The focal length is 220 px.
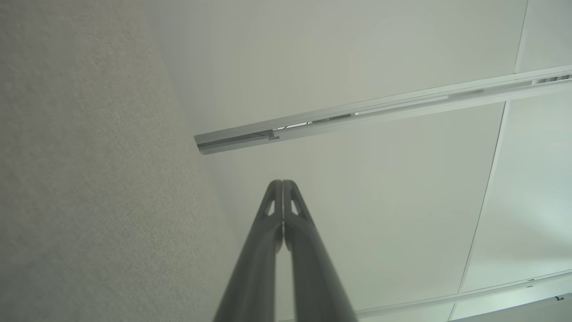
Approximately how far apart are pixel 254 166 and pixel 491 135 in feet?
2.772

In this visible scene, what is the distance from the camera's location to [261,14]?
21.65 inches

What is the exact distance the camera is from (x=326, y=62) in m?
0.613

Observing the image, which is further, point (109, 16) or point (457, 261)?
point (457, 261)

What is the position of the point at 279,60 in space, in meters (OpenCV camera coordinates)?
(-0.020, -0.305, 0.602)

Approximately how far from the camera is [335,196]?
82.3 cm

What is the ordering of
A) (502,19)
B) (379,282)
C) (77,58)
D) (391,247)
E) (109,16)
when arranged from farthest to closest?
(379,282) > (391,247) > (502,19) > (109,16) > (77,58)

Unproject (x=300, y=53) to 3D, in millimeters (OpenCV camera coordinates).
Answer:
(39, -320, 599)

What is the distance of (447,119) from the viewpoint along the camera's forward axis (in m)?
0.718

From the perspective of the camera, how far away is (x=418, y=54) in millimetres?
618

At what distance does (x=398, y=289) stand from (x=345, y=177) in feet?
2.419

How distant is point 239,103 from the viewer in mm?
646

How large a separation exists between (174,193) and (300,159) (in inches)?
20.40

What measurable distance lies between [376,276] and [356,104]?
828mm

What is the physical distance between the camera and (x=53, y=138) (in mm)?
140

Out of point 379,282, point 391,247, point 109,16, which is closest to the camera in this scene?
point 109,16

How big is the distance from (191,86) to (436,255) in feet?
4.000

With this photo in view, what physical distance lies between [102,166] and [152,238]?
8.4 centimetres

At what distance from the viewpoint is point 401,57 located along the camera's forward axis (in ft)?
2.029

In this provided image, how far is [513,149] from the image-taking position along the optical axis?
0.773 metres

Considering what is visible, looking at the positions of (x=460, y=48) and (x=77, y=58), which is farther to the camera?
(x=460, y=48)

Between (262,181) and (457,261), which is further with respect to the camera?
(457,261)

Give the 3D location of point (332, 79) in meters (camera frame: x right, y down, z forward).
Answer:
(0.134, -0.263, 0.635)
